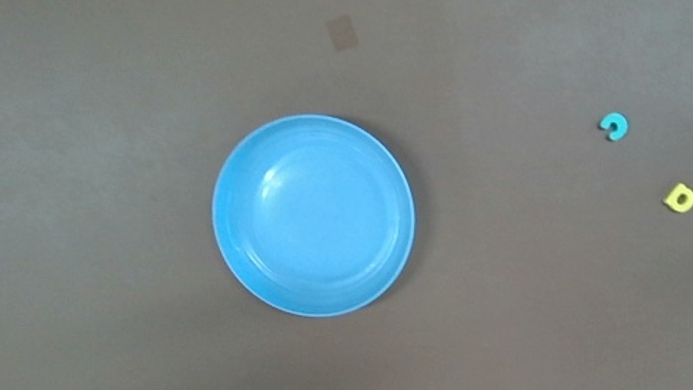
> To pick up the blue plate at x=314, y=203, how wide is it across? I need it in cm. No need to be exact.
20 centimeters
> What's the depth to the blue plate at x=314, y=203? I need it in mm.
563 millimeters
